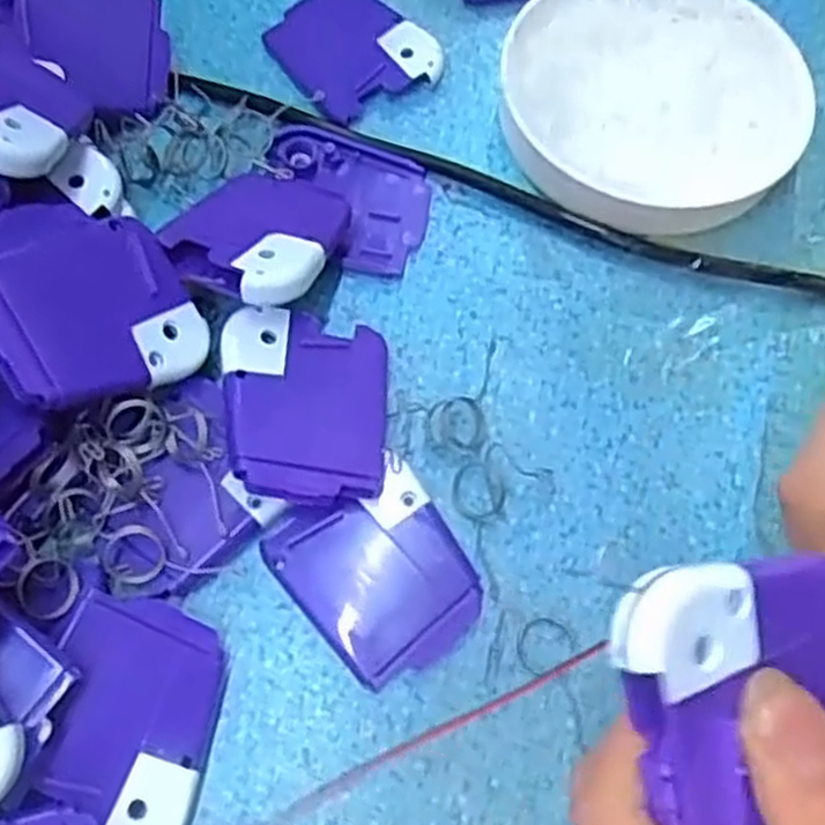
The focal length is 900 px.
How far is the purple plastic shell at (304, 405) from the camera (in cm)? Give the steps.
Opposite edges: (301, 313), (301, 503)
Actual size ≈ 5.9 cm
Size in the image = 503 − 313 = 190 px
Distance from the camera = focal length × actual size / size in the image = 900 × 5.9 / 190 = 27.9 cm
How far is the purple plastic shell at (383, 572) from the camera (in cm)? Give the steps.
Opposite edges: (332, 507), (432, 664)
Actual size ≈ 5.6 cm
Size in the image = √((432 − 332)² + (664 − 507)²) = 186 px
Distance from the camera = focal length × actual size / size in the image = 900 × 5.6 / 186 = 27.1 cm
